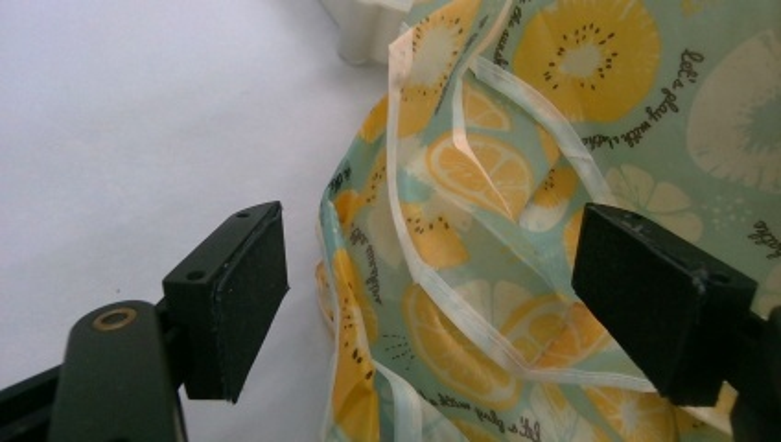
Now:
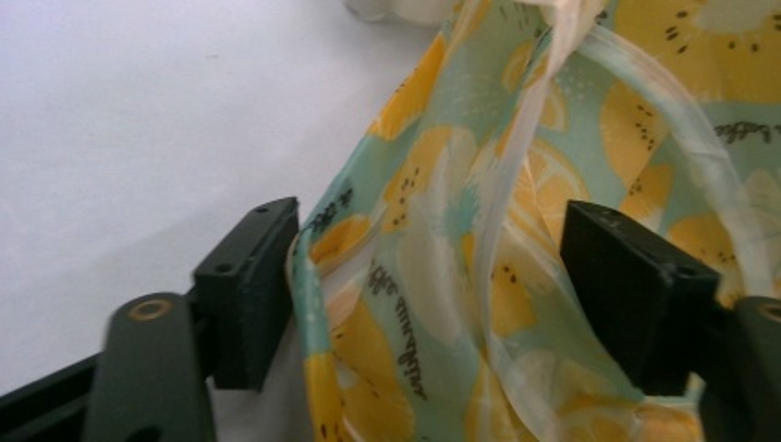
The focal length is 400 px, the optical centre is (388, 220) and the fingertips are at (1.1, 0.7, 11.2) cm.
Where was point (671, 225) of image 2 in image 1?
[572, 211]
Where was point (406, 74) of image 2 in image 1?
[379, 102]
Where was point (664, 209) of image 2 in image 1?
[569, 199]
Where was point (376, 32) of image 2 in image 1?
[359, 73]
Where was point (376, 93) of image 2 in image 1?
[357, 115]
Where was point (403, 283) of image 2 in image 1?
[371, 237]
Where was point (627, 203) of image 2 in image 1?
[541, 194]
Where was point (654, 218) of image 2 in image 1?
[562, 206]
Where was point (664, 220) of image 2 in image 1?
[570, 208]
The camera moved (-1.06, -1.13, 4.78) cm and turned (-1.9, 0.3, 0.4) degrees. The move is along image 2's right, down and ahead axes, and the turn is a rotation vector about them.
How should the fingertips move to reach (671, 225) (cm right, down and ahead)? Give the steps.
In image 1: (572, 211)
Lens distortion: small
Corrected for the turn = (572, 211) rotated by (1.9, -0.3, -0.4) degrees = (570, 196)
Parallax in x = 570 - 671 = -101 px
Pixels from centre = 570 - 388 = 182 px
Depth = (focal length * move right - pixels from centre * move ahead) / parallax = (400 * (-1.06) - 182 * 4.78) / (-101) = (-424 - 869.96) / (-101) = -1293.96 / (-101) = 12.8 cm
Right of the camera = (x - centre x) * depth / focal length = (671 - 388) * 12.8 / 400 = 9.1 cm
Down from the camera = (y - centre y) * depth / focal length = (225 - 220) * 12.8 / 400 = 0.2 cm
From the fingertips = (right, down, depth) - fingertips = (9.1, 0.2, 12.8) - (1.1, 0.7, 11.2) = (8.0, -0.5, 1.6) cm
Would closing now pinch that exact spot? no
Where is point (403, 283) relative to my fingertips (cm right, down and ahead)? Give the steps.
In image 1: (371, 237)
Lens distortion: small
Corrected for the turn = (371, 237) rotated by (1.9, -0.3, -0.4) degrees = (369, 224)
Parallax in y = 224 - 283 = -59 px
Pixels from centre = 224 - 220 = 4 px
Depth = (focal length * move down - pixels from centre * move ahead) / parallax = (400 * (-1.13) - 4 * 4.78) / (-59) = (-452 - 19.12) / (-59) = -471.12 / (-59) = 8.0 cm
Right of the camera = (x - centre x) * depth / focal length = (403 - 388) * 8.0 / 400 = 0.3 cm
Down from the camera = (y - centre y) * depth / focal length = (283 - 220) * 8.0 / 400 = 1.3 cm
From the fingertips = (right, down, depth) - fingertips = (0.3, 1.3, 8.0) - (1.1, 0.7, 11.2) = (-0.8, 0.6, -3.2) cm
Would closing now pinch that exact spot? maybe
